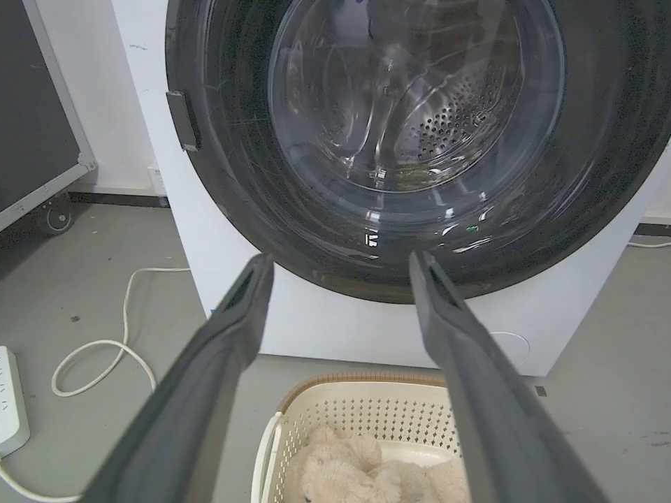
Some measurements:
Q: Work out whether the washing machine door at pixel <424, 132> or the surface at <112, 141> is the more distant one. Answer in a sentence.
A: My answer is the surface at <112, 141>.
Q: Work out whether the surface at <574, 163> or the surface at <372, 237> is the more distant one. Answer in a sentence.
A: My answer is the surface at <372, 237>.
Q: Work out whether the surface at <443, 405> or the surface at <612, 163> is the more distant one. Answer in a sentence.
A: My answer is the surface at <443, 405>.
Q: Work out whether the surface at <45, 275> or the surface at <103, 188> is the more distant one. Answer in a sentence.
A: My answer is the surface at <103, 188>.
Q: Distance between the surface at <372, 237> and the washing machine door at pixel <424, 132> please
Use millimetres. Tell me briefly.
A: Somewhere around 145 mm.
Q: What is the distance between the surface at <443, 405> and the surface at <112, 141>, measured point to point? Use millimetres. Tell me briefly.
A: About 1159 mm.
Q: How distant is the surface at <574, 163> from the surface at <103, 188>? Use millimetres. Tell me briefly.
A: 1330 mm
